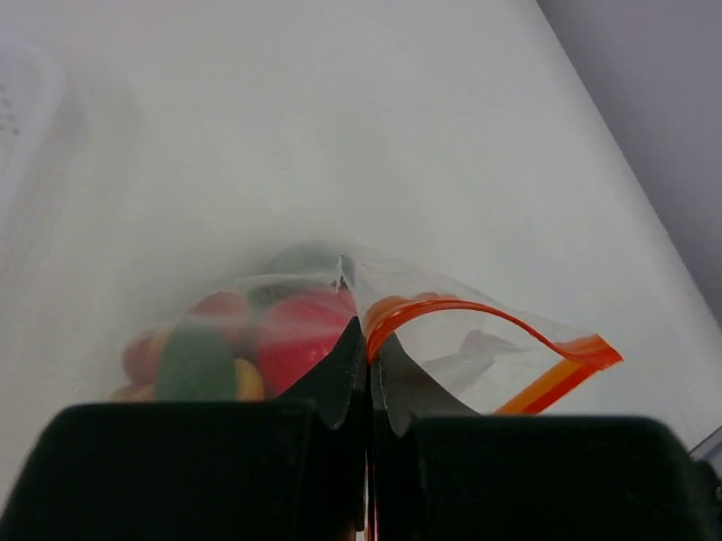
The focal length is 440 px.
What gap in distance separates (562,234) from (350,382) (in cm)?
54.4

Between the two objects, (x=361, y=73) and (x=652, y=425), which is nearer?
(x=652, y=425)

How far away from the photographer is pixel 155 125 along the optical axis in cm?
42.1

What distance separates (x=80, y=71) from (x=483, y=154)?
0.447 m

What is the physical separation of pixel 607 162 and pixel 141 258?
2.071ft

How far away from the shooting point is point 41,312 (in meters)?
0.339

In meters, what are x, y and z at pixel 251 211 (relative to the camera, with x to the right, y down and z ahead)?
(-0.112, -0.058, 0.426)

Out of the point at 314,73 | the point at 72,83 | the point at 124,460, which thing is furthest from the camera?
the point at 314,73

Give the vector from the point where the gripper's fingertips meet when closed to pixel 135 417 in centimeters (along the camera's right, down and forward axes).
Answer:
(-1.9, -0.8, -11.5)

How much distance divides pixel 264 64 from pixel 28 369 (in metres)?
0.372

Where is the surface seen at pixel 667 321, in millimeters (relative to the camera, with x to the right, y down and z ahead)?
(402, 68, 583)

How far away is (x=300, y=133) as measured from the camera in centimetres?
47.5

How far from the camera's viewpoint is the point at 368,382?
9.3 cm

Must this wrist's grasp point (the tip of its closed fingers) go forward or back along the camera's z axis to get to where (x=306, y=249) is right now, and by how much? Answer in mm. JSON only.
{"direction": "forward", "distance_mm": 284}

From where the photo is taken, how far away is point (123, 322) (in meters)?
0.356

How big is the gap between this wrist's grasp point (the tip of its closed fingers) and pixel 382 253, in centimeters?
31.5

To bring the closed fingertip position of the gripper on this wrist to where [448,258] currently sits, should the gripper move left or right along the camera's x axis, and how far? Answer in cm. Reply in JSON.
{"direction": "right", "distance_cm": 9.0}

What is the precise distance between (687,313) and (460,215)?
36.7 cm

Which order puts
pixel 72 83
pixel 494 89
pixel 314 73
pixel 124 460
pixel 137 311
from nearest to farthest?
pixel 124 460 → pixel 137 311 → pixel 72 83 → pixel 314 73 → pixel 494 89

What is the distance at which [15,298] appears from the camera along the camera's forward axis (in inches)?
13.22

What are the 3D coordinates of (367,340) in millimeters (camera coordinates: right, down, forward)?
(0, 19, 118)

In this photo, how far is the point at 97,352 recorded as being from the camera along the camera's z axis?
1.126ft

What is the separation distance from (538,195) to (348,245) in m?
0.282

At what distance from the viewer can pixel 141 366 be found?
0.350 m

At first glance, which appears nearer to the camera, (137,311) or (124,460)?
(124,460)

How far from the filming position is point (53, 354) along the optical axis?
1.091 feet

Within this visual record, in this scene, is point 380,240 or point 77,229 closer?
point 77,229
